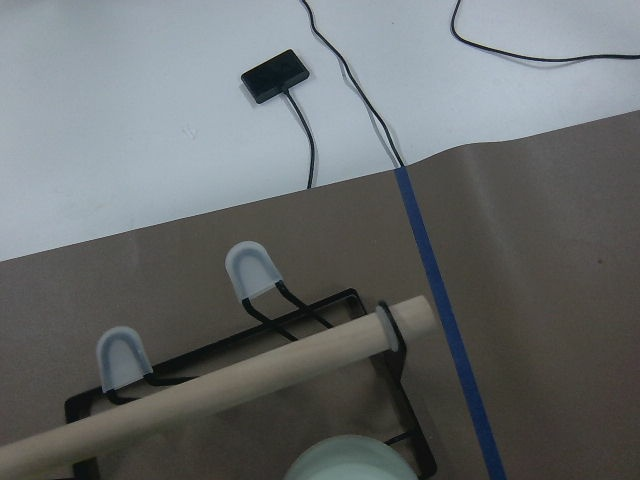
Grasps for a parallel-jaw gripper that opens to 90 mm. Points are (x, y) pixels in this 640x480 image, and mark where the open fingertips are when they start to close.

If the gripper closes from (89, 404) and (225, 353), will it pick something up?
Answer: Yes

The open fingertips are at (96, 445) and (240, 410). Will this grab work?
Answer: No

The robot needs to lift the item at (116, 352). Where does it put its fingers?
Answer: [[138, 422], [172, 323]]

